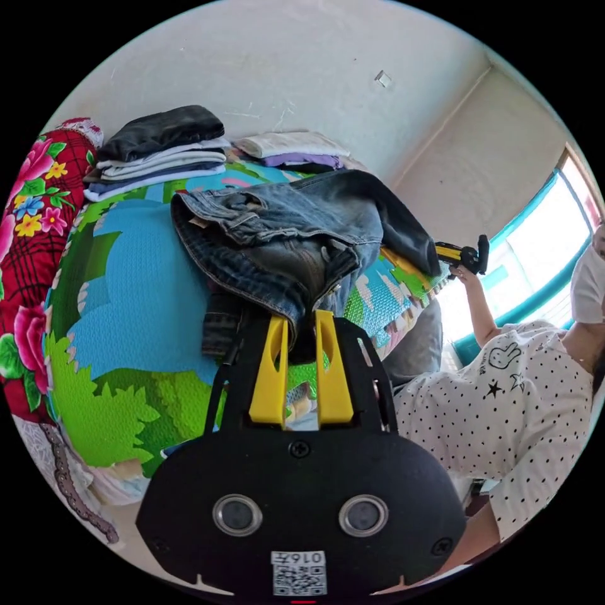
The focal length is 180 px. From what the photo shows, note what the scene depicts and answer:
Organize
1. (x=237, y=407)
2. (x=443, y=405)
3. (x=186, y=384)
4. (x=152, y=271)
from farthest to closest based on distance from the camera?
1. (x=443, y=405)
2. (x=152, y=271)
3. (x=186, y=384)
4. (x=237, y=407)

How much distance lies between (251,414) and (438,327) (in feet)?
2.884

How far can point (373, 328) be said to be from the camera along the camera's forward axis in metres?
0.356

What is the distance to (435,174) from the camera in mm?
1275

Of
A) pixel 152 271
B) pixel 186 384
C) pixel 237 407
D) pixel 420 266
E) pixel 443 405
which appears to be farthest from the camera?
pixel 420 266

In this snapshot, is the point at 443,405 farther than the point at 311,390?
Yes

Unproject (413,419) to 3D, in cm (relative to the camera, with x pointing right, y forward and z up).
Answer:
(28.2, 36.0, -28.7)

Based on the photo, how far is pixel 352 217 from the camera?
1.479ft

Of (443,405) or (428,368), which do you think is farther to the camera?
(428,368)

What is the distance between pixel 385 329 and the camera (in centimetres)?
37.9

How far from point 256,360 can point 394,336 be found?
41.6 cm

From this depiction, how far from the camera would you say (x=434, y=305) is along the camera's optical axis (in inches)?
27.40

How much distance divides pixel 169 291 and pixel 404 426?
1.942ft

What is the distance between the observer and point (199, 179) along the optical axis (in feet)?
1.281

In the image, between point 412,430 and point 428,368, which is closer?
point 412,430

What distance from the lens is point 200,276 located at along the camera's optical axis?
0.255m

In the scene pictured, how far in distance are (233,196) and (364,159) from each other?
56.51 inches

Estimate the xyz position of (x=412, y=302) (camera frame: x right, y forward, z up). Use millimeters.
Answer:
(308, 457, 18)

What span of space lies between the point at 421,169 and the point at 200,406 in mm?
2481

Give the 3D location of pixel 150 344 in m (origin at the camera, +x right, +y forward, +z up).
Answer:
(-0.203, 0.180, -0.046)

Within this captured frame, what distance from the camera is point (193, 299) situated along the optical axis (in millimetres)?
235

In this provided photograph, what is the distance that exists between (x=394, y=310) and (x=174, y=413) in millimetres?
469

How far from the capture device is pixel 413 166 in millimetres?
1381
